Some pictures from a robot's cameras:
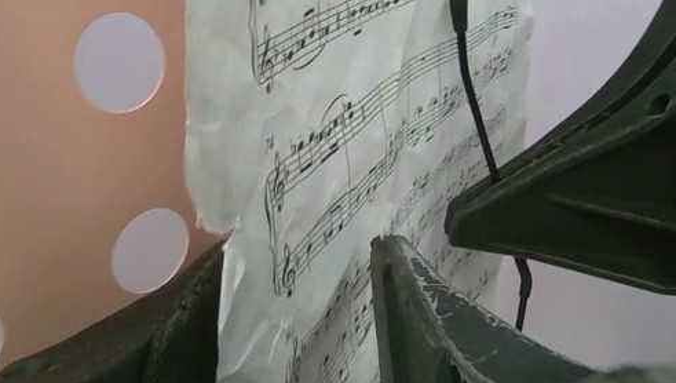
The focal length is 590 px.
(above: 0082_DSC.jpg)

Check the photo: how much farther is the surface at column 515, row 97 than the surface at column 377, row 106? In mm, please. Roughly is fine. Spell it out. eighty-nine millimetres
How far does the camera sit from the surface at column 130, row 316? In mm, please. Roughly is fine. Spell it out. ninety-eight millimetres
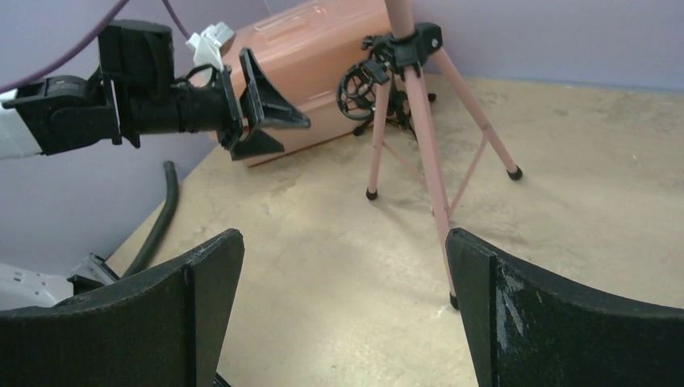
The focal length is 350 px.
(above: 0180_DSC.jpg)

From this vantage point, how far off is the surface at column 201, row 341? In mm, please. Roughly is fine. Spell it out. one hundred seven millimetres
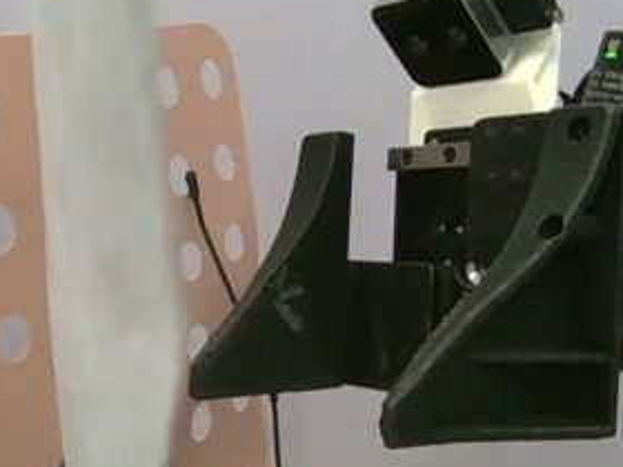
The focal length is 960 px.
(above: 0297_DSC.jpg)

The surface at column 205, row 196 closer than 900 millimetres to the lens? yes
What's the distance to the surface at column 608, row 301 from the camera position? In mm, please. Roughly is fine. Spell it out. three hundred one millimetres
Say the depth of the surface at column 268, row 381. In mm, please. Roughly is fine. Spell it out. three hundred fifty millimetres
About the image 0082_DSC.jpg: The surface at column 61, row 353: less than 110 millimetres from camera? yes
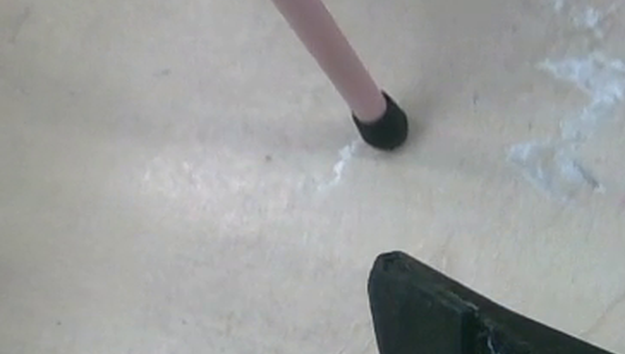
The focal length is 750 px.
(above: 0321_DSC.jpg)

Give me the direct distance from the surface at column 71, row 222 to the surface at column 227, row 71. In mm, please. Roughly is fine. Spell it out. one hundred fifteen millimetres
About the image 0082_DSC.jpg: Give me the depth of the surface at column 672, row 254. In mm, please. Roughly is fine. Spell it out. two hundred three millimetres
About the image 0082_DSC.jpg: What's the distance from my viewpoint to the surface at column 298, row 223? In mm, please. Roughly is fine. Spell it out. one hundred thirty millimetres
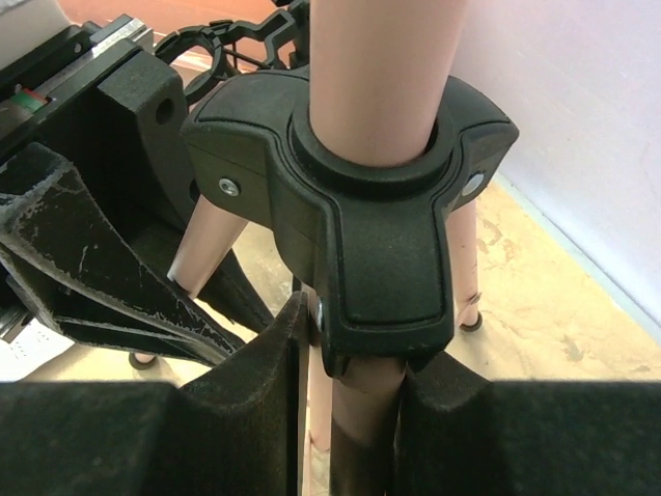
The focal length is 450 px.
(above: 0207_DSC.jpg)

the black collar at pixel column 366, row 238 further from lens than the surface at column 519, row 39 no
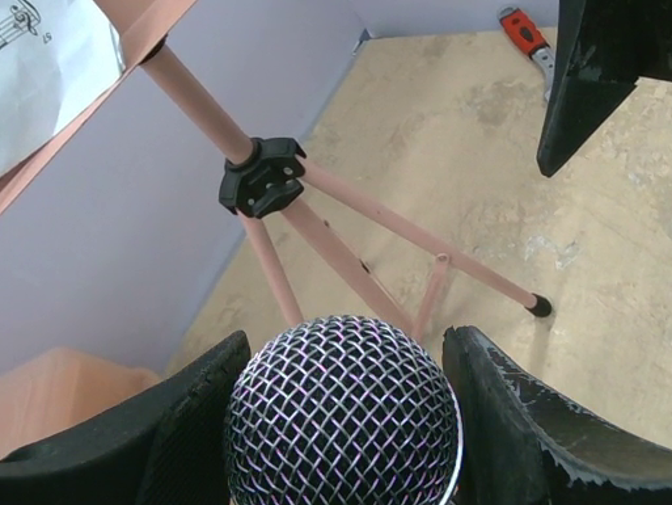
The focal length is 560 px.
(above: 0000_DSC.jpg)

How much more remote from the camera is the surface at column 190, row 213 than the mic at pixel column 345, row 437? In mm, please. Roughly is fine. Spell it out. six hundred ninety-nine millimetres
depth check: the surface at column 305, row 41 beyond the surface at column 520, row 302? yes
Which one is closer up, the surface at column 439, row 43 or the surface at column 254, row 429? the surface at column 254, row 429
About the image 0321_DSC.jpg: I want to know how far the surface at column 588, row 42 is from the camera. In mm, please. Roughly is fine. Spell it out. three hundred nineteen millimetres
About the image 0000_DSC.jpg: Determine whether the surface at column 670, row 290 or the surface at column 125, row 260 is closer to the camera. the surface at column 670, row 290
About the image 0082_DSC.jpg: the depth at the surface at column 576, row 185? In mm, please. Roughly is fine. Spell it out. two hundred one millimetres
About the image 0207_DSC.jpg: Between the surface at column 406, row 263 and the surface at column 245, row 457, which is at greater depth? the surface at column 406, row 263
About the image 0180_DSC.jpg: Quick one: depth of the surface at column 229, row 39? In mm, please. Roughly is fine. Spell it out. four hundred fifty-seven millimetres
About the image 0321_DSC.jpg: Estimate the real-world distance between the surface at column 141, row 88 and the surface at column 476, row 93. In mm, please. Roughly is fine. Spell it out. one hundred sixty-one millimetres
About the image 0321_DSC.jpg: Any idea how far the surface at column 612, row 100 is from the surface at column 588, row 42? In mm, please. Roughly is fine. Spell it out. twenty-five millimetres
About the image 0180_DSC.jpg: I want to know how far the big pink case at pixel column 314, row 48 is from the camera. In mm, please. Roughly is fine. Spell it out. five hundred eighty-five millimetres
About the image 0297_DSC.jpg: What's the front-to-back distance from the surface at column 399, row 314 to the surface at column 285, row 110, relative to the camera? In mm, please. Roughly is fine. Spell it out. four hundred twenty-four millimetres
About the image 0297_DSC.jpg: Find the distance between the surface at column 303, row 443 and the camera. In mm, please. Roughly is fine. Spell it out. eight hundred fifty-three millimetres
